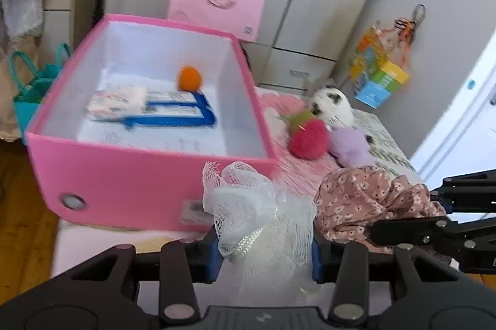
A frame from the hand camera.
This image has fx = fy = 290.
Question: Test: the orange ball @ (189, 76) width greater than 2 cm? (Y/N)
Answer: Y

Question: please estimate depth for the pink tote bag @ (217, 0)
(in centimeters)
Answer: Approx. 84.3 cm

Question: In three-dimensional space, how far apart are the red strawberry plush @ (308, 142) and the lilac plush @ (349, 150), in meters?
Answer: Approx. 0.079 m

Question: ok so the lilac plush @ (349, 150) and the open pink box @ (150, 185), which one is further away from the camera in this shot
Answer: The lilac plush

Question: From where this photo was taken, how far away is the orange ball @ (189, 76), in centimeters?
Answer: Approx. 42.2 cm

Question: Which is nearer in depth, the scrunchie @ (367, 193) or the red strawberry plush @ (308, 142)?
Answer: The scrunchie

